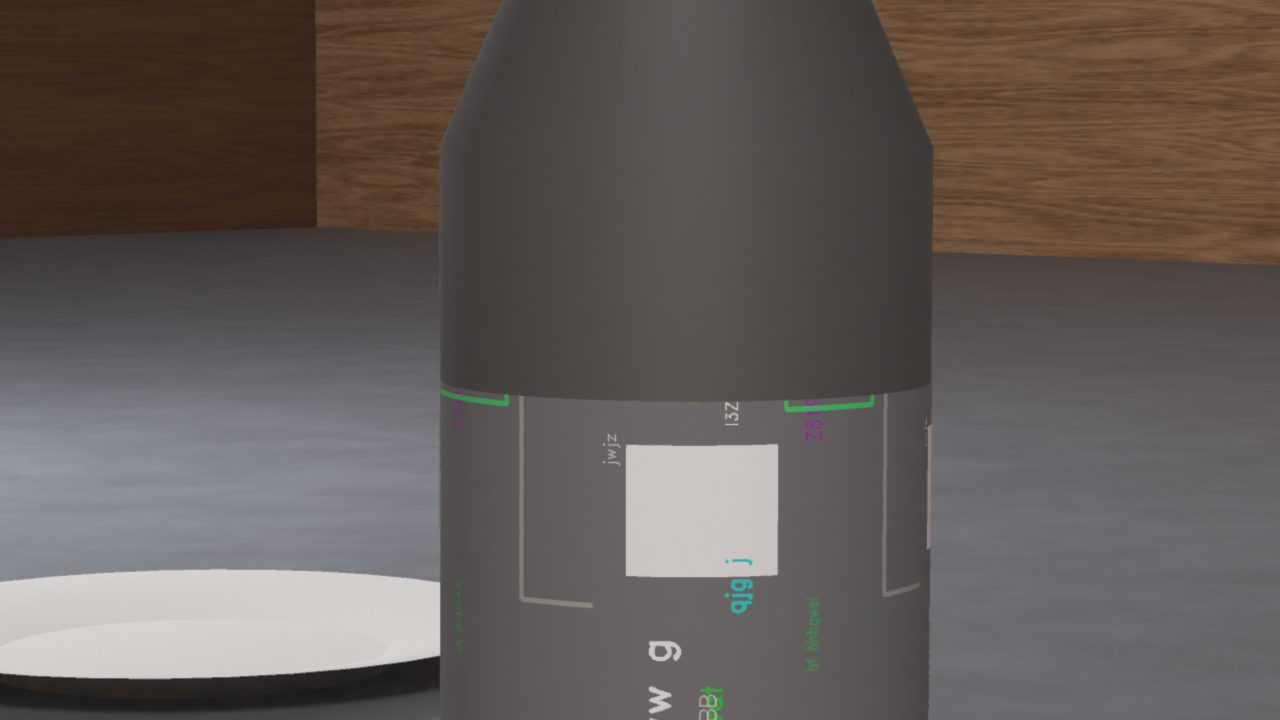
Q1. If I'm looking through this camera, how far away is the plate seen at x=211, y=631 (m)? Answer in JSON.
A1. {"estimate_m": 1.16}

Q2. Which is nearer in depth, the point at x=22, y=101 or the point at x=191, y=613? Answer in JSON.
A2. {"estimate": "point at x=191, y=613"}

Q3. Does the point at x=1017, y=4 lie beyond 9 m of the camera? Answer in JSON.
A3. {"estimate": false}

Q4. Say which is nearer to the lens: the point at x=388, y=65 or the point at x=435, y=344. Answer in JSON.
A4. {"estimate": "point at x=435, y=344"}

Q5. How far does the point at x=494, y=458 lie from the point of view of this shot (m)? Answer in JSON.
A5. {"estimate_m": 0.48}

